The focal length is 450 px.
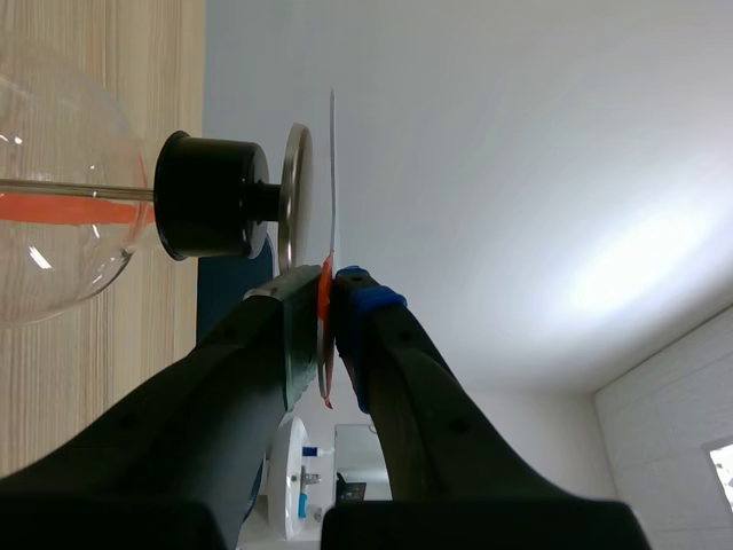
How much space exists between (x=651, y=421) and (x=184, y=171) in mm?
2716

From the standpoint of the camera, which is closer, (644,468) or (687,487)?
(687,487)

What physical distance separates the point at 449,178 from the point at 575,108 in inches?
14.43

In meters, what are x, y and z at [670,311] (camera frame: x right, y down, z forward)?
(1.274, 0.166, 1.901)

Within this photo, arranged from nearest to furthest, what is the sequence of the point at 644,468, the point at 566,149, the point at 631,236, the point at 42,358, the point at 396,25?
the point at 42,358 → the point at 396,25 → the point at 566,149 → the point at 631,236 → the point at 644,468

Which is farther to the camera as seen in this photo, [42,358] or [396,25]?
[396,25]

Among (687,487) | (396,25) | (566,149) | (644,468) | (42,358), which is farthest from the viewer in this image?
(644,468)

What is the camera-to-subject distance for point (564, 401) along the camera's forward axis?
2.739 m

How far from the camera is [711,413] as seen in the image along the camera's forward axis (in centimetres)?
192.0

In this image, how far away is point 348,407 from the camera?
2.685m

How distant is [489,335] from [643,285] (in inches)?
27.08

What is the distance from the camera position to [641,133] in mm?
1149

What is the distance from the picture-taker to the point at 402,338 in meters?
0.094

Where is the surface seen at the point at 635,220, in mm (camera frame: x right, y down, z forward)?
(841, -167, 1428)

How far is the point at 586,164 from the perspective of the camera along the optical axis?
1238 mm

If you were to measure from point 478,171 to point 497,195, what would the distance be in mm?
124

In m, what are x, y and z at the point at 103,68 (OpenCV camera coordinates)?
(-0.182, -0.138, 0.299)

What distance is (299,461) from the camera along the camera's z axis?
235.7 cm

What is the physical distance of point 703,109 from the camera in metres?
1.084

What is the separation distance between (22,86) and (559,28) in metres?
0.995

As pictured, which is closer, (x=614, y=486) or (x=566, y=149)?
(x=566, y=149)

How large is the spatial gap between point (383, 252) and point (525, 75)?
75.8cm

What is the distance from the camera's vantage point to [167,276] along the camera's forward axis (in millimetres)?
428
